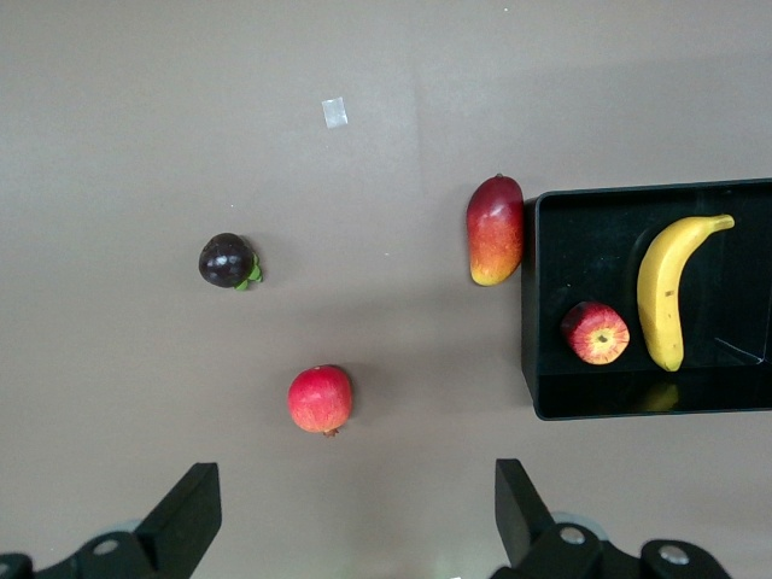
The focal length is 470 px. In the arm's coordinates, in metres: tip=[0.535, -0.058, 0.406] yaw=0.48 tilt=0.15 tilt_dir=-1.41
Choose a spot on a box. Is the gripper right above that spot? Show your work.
Box: at (528, 317)
Going straight down, the gripper lands at: (396, 268)
Gap right in the image ~ 0.149 m
Gap up in the image ~ -0.049 m
Image right, in the arm's axes = (cos(yaw), sin(yaw)) = (cos(0.48), sin(0.48)) = (0.887, 0.462)
Image up, in the arm's axes = (-sin(yaw), cos(yaw)) = (-0.462, 0.887)
Move = gap right * image right + gap up * image up = 0.149 * (0.887, 0.462) + (-0.049) * (-0.462, 0.887) = (0.155, 0.025) m
Goal = tip + move = (0.535, -0.058) + (0.155, 0.025) = (0.690, -0.033) m
Distance to move = sqrt(0.155**2 + 0.025**2) = 0.157 m
Lined up (within 0.02 m)? 0.157 >= 0.02, so no
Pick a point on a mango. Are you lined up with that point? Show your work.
Mango: at (493, 228)
Going straight down, the gripper lands at: (396, 268)
Gap right in the image ~ 0.105 m
Gap up in the image ~ 0.051 m
Image right, in the arm's axes = (cos(yaw), sin(yaw)) = (cos(0.48), sin(0.48)) = (0.887, 0.462)
Image up, in the arm's axes = (-sin(yaw), cos(yaw)) = (-0.462, 0.887)
Move = gap right * image right + gap up * image up = 0.105 * (0.887, 0.462) + 0.051 * (-0.462, 0.887) = (0.070, 0.094) m
Goal = tip + move = (0.535, -0.058) + (0.070, 0.094) = (0.605, 0.036) m
Distance to move = sqrt(0.070**2 + 0.094**2) = 0.117 m
Lined up (within 0.02 m)? 0.117 >= 0.02, so no
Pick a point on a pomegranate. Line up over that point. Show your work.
Pomegranate: at (322, 401)
Going straight down, the gripper lands at: (396, 268)
Gap right in the image ~ -0.085 m
Gap up in the image ~ -0.142 m
Image right, in the arm's axes = (cos(yaw), sin(yaw)) = (cos(0.48), sin(0.48)) = (0.887, 0.462)
Image up, in the arm's axes = (-sin(yaw), cos(yaw)) = (-0.462, 0.887)
Move = gap right * image right + gap up * image up = -0.085 * (0.887, 0.462) + (-0.142) * (-0.462, 0.887) = (-0.010, -0.165) m
Goal = tip + move = (0.535, -0.058) + (-0.010, -0.165) = (0.525, -0.223) m
Distance to move = sqrt((-0.010)**2 + (-0.165)**2) = 0.165 m
Already lined up (within 0.02 m)? 0.165 >= 0.02, so no
